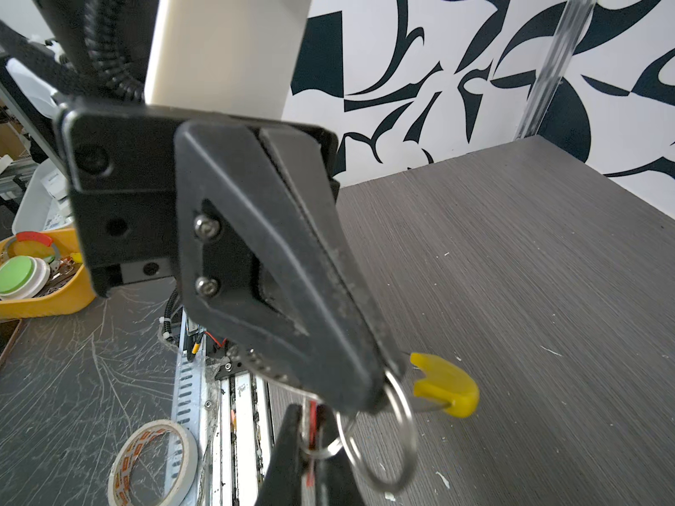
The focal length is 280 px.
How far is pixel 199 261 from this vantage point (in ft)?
0.281

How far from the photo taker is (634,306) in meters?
0.439

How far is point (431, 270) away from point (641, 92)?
0.486 meters

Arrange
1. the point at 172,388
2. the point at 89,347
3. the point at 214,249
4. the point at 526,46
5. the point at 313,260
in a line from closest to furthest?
1. the point at 313,260
2. the point at 214,249
3. the point at 172,388
4. the point at 89,347
5. the point at 526,46

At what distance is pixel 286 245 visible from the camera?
65mm

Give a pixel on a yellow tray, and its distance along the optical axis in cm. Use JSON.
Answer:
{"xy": [17, 281], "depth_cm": 44.6}

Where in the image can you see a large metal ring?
(405, 435)

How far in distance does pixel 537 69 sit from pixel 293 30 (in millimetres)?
814

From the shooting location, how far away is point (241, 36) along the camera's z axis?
90 mm

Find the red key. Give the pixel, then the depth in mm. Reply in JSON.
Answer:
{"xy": [312, 437], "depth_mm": 75}

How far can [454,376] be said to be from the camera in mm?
99

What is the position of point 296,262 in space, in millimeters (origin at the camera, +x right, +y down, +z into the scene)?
(-10, 2, 64)

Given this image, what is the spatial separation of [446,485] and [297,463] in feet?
1.090

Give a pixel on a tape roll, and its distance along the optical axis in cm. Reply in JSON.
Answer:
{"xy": [153, 460], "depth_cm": 32.1}

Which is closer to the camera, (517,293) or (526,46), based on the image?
(517,293)

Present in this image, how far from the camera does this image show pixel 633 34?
565 millimetres

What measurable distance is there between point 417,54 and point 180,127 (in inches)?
25.51

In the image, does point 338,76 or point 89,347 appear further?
point 338,76

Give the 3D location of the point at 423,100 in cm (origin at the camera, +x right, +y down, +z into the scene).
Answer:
(18.6, -31.8, 65.9)

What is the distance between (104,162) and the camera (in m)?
0.070

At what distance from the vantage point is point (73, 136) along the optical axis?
63mm
